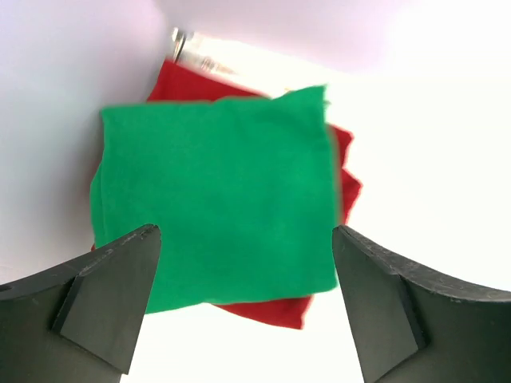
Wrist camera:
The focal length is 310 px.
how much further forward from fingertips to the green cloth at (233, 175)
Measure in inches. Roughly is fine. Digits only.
5
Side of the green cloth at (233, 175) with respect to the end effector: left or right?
left
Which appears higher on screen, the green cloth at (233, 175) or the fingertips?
the green cloth at (233, 175)
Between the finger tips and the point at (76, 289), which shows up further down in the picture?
the point at (76, 289)
